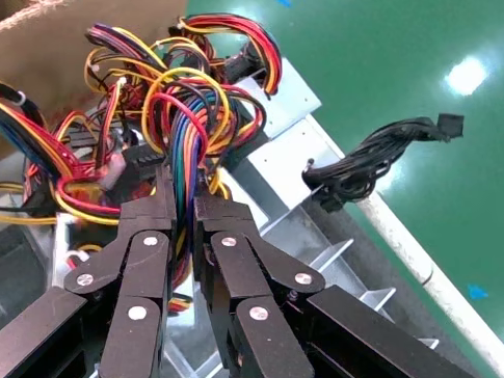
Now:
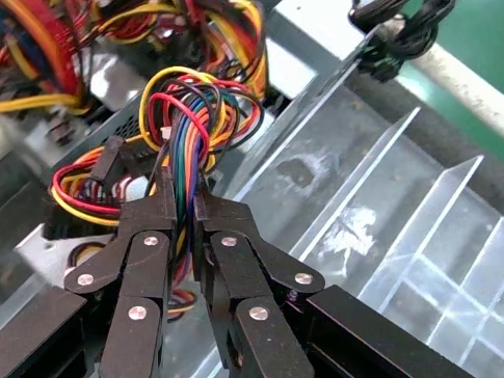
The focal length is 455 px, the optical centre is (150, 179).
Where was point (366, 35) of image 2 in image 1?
[313, 191]
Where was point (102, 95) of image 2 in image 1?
hidden
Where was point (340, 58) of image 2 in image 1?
[289, 208]
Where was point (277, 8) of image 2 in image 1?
[249, 158]
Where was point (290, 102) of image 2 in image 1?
hidden
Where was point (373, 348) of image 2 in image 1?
on the gripper
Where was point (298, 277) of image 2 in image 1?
on the gripper
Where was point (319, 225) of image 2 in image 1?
hidden
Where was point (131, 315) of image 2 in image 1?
on the gripper
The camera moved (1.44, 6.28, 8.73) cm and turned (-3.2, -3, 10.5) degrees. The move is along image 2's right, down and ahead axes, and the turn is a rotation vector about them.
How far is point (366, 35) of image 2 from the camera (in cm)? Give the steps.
In image 1: (313, 191)
Lens distortion: small
With the camera's turn undone = (313, 191) rotated by (3.2, 3, -10.5) degrees = (338, 133)
Parallax in y = 133 - 35 = 98 px
Pixels from centre = 133 - 179 = -46 px
Depth = (focal length * move down - pixels from centre * move ahead) / parallax = (455 * 6.28 - (-46) * 8.73) / 98 = (2857.4 - (-401.58)) / 98 = 3258.98 / 98 = 33.3 cm
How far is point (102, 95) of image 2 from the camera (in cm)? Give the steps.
In image 1: hidden, so can't triangulate
Depth by eye ~ 27.9 cm
